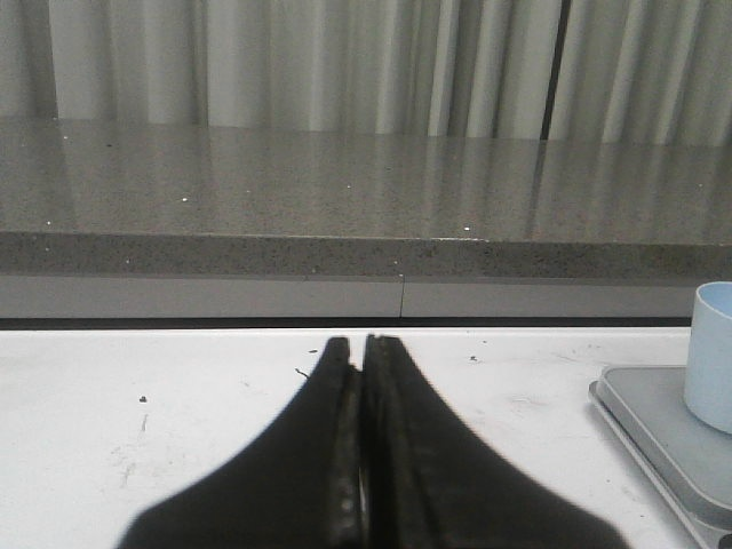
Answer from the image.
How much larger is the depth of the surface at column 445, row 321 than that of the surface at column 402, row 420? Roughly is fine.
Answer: The surface at column 445, row 321 sits 498 millimeters further back.
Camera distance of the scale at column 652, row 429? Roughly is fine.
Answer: Its depth is about 371 millimeters.
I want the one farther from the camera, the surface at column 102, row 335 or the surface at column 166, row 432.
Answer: That would be the surface at column 102, row 335.
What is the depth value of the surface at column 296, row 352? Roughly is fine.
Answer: The camera is 508 millimeters from the surface at column 296, row 352.
